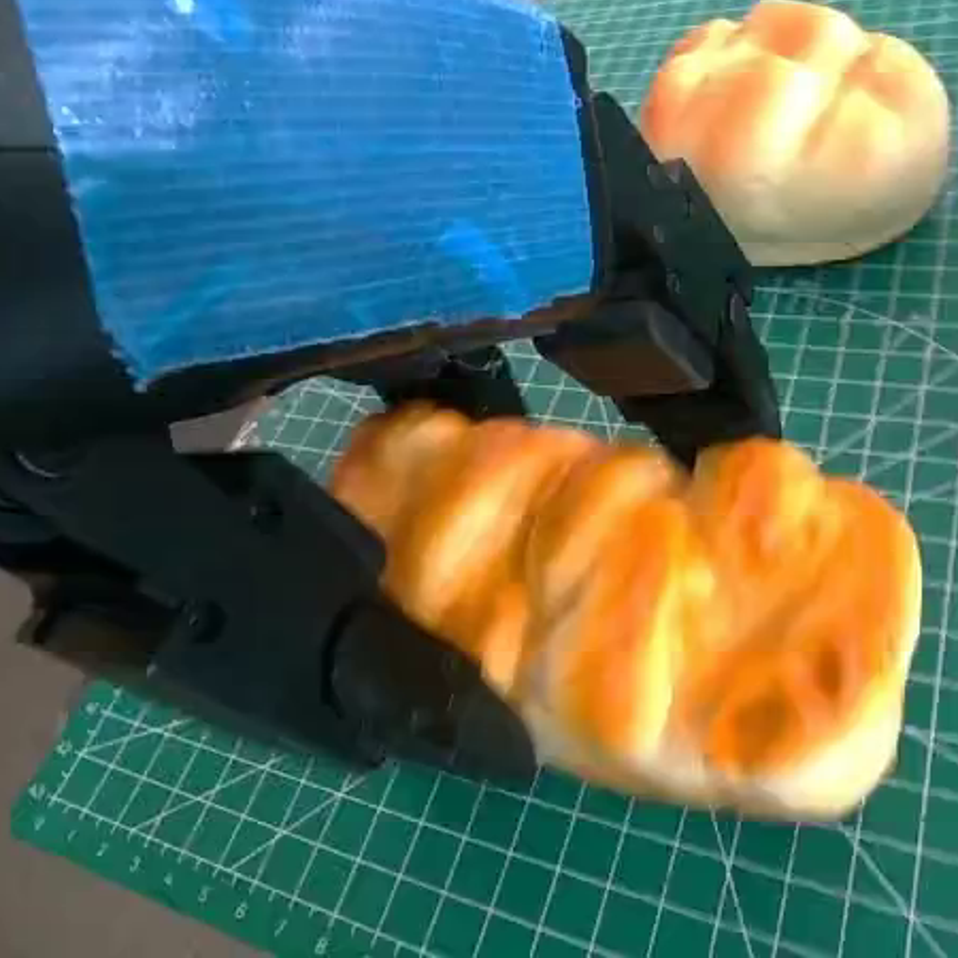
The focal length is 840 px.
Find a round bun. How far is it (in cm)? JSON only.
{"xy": [805, 118], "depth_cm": 18.5}
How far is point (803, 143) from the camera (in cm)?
18.6
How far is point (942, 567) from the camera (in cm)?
15.8
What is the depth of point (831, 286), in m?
0.207
